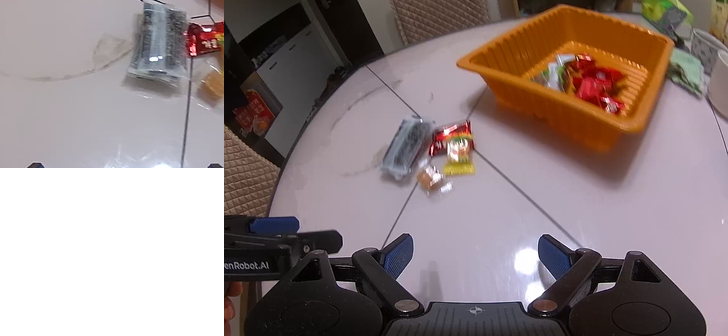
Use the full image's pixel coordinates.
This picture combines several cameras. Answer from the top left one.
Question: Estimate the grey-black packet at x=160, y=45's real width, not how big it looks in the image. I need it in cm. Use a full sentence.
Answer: For the grey-black packet at x=160, y=45, the width is 4.2 cm.

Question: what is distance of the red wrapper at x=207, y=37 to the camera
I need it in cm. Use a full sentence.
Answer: The range from the camera to the red wrapper at x=207, y=37 is 27.2 cm.

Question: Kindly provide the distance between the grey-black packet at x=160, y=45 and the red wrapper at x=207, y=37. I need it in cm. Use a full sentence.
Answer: The actual distance between the grey-black packet at x=160, y=45 and the red wrapper at x=207, y=37 is close to 5.4 cm.

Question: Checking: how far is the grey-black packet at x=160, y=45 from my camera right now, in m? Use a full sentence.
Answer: The grey-black packet at x=160, y=45 appears at a camera distance of 0.248 m.

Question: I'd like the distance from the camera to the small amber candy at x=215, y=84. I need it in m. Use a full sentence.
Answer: Relative to the camera, the small amber candy at x=215, y=84 sits at a depth of 0.246 m.

